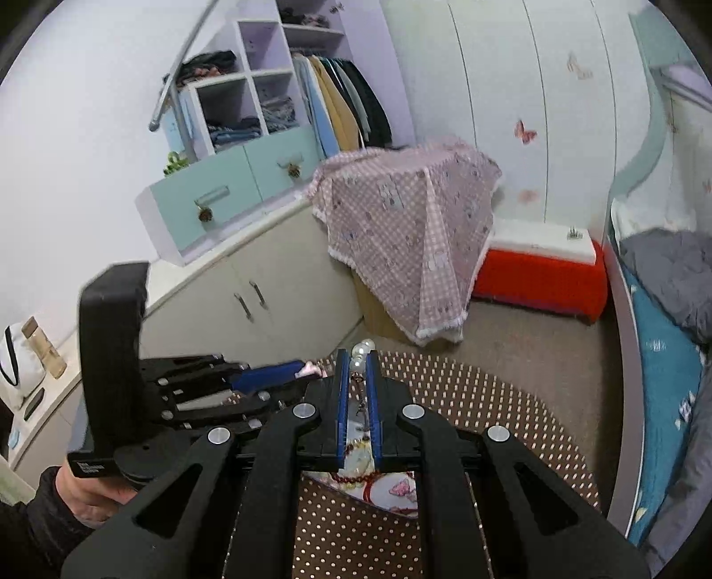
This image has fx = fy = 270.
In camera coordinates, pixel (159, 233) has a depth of 30 inches.
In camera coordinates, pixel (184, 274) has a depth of 28 inches.
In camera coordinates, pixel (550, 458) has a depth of 8 inches.
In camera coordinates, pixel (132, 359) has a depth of 4 inches.
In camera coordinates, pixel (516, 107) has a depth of 37 inches.
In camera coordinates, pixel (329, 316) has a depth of 48 inches.
